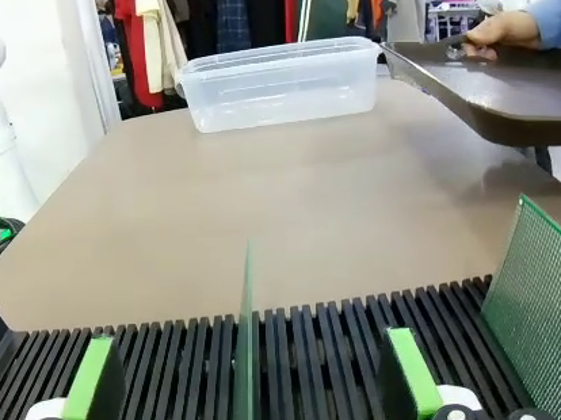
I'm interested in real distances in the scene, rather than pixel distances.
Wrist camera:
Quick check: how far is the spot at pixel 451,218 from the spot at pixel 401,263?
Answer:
87mm
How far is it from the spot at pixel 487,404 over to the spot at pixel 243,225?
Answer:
294mm
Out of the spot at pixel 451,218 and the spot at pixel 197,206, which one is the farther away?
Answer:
the spot at pixel 197,206
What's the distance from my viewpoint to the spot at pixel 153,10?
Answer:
1799mm
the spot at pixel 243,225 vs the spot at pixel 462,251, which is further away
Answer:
the spot at pixel 243,225
